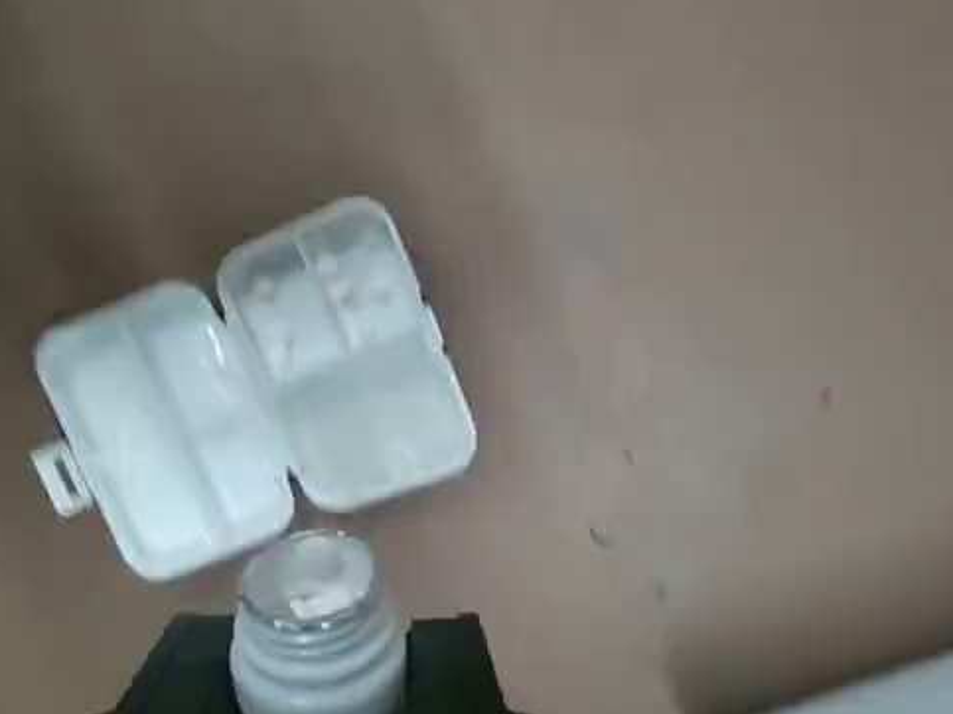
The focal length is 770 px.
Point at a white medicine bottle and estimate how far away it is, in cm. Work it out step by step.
Location: (314, 709)
Edges: (233, 686), (403, 686)
Span in the image = 403 - 233 = 170 px
True span: about 2.7 cm
Distance = focal length * true span / span in the image = 770 * 2.7 / 170 = 12.2 cm
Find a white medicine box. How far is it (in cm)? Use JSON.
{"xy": [261, 389], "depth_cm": 30.4}
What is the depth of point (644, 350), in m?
0.301
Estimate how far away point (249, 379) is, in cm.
30.4
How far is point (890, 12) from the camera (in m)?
0.269
